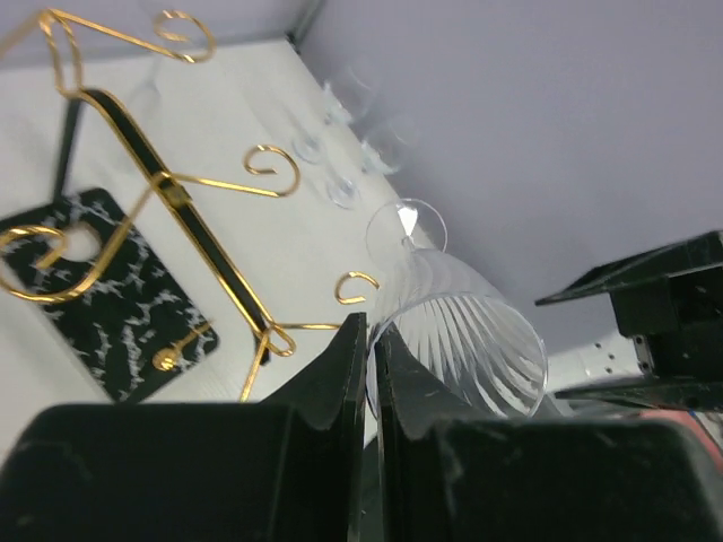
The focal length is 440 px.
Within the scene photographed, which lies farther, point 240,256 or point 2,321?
point 240,256

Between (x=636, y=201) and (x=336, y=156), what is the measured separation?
0.528 m

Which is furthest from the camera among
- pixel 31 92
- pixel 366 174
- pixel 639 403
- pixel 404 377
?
pixel 366 174

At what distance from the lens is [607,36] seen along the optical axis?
24.56 inches

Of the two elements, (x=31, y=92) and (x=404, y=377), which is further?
(x=31, y=92)

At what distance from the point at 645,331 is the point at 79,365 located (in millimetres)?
560

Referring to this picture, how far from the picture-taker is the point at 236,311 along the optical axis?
0.627m

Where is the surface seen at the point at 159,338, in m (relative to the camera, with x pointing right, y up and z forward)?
(-0.254, -0.082, 0.538)

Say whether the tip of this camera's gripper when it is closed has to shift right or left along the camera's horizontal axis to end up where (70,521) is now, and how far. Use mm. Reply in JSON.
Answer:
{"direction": "left", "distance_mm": 21}

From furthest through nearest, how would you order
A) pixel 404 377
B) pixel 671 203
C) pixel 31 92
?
pixel 671 203 > pixel 31 92 > pixel 404 377

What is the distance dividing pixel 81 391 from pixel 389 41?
2.544 feet

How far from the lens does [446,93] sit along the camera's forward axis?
0.822 m

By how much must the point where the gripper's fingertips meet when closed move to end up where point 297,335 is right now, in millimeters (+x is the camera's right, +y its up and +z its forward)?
(-105, -77, 515)

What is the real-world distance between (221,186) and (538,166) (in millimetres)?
535

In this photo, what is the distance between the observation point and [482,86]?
2.539 ft

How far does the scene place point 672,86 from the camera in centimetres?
59.9

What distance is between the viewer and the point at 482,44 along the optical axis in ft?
2.439

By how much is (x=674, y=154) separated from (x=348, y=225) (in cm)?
51.8

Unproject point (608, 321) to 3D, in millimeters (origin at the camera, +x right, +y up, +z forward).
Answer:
(450, -93, 819)

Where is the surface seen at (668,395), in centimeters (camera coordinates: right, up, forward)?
(20.2, -8.3, 29.3)

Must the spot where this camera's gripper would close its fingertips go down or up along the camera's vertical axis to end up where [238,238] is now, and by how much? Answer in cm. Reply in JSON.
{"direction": "up", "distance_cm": 6.9}

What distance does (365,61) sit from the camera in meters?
0.905

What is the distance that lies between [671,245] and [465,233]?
63.2 centimetres

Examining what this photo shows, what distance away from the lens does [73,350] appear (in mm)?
487

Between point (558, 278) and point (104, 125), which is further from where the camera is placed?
point (558, 278)

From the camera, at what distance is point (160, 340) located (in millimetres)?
538

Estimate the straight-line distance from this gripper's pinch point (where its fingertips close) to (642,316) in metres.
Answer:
0.267
